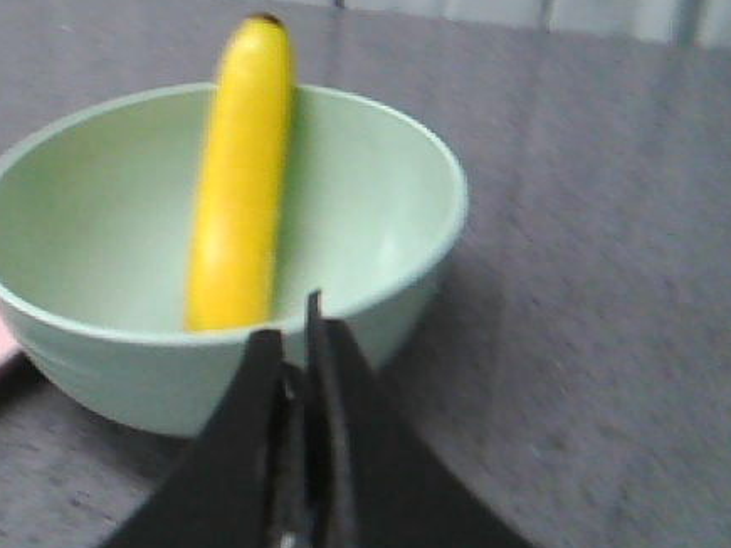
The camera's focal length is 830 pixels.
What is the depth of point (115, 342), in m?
0.259
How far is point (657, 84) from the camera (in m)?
0.640
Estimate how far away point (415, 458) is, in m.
0.079
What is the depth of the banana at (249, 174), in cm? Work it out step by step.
Actual size ≈ 3.8 cm
Edge pixels: (201, 169), (283, 178)
Size in the image = √((283 − 201)² + (178 − 169)²) = 82 px
Distance = focal length × actual size ÷ size in the image = 830 × 3.8 ÷ 82 = 38.5 cm
